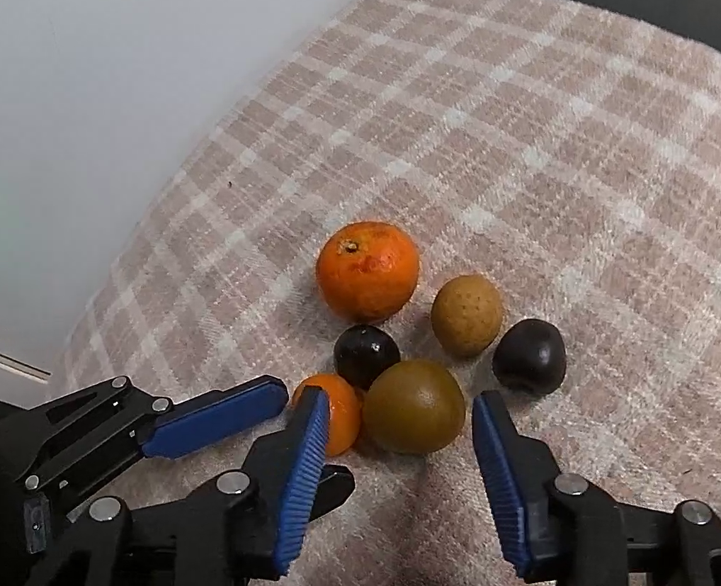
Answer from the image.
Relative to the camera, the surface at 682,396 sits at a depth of 0.110 metres.
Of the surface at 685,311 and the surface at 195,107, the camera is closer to the surface at 685,311.
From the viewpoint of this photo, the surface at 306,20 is 0.276 metres away.
